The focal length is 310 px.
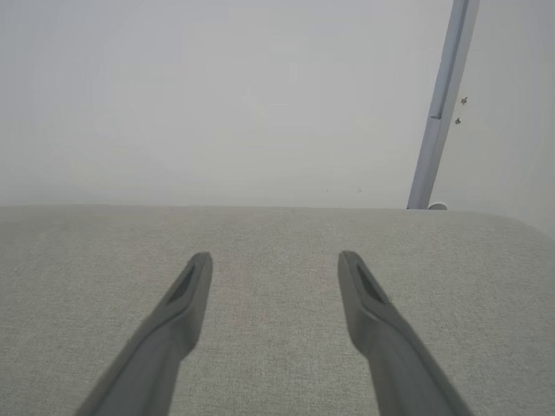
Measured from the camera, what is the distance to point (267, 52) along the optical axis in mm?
521

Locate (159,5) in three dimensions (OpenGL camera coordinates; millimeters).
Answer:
(-192, 329, -487)

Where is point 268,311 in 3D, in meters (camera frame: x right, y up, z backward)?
(-0.009, -0.096, -0.286)

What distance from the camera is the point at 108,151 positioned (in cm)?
61.5

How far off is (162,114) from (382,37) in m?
0.409

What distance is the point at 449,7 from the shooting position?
1.587 feet

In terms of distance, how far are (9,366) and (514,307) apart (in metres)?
0.454

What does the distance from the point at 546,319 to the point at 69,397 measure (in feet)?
1.353

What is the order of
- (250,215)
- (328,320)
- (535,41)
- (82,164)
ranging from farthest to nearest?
(82,164)
(535,41)
(250,215)
(328,320)

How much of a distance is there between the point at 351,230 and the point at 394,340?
0.346m

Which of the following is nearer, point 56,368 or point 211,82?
point 56,368

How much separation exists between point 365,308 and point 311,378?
7.23 inches

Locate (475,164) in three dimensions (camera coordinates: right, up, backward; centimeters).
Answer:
(41.5, 9.1, -65.4)

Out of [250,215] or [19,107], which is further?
[19,107]

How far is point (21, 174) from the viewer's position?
646 millimetres

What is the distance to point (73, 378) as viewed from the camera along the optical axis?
0.231m

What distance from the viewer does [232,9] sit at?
49.0cm

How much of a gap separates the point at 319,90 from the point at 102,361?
50.2 centimetres

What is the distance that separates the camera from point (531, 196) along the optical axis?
68.3 centimetres

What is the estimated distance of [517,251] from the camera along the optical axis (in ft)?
1.271

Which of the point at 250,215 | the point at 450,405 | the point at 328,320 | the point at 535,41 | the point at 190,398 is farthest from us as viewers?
the point at 535,41

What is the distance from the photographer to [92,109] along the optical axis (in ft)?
1.881

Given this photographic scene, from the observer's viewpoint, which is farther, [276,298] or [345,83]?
[345,83]
